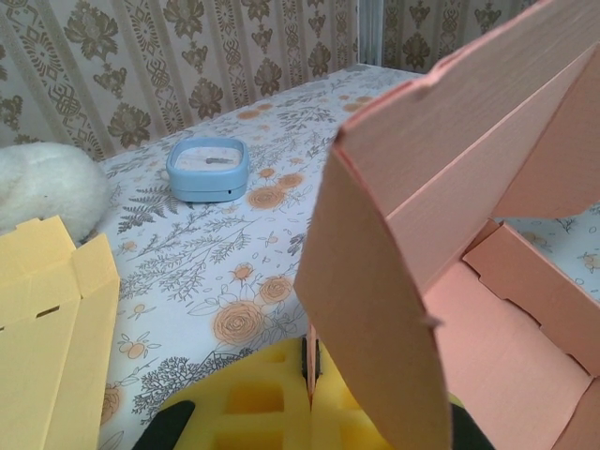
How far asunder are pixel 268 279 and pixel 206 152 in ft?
0.689

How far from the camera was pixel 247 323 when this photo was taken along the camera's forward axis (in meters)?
0.282

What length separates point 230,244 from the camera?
35.9 centimetres

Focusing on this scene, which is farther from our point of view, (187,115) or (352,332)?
(187,115)

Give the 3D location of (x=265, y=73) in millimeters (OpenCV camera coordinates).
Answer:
(-73, -296, 710)

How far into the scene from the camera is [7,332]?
0.286 m

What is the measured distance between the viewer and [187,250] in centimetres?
35.7

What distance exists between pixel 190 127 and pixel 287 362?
1.940ft

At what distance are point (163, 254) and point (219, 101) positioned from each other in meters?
0.404

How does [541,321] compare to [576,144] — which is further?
[541,321]

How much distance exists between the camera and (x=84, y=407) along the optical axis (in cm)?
21.4

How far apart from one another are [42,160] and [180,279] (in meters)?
0.162

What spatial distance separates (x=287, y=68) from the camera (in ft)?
2.430

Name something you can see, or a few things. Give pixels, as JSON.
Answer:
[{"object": "box", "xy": [450, 234]}]

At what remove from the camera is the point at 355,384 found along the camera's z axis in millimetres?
64

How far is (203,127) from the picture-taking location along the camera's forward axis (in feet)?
1.976

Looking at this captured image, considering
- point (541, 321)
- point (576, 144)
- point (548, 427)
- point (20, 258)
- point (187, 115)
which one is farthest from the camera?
point (187, 115)

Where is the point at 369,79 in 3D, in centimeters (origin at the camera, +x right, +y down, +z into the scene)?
(13.3, -29.2, 72.6)
